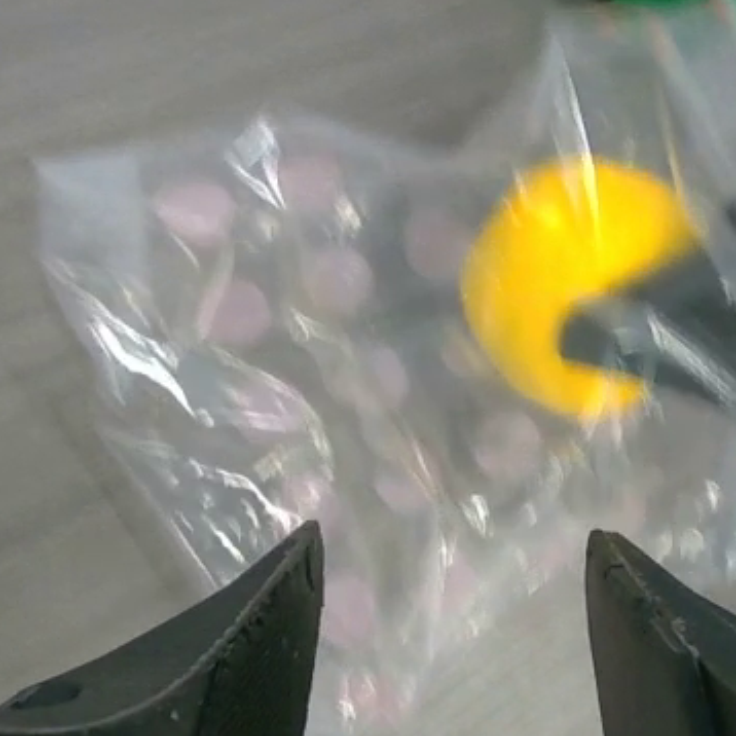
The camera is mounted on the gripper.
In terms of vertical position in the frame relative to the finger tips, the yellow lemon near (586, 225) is further up.
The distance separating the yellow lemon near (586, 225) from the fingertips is 0.12 m.
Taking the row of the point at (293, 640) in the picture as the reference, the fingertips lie above it.
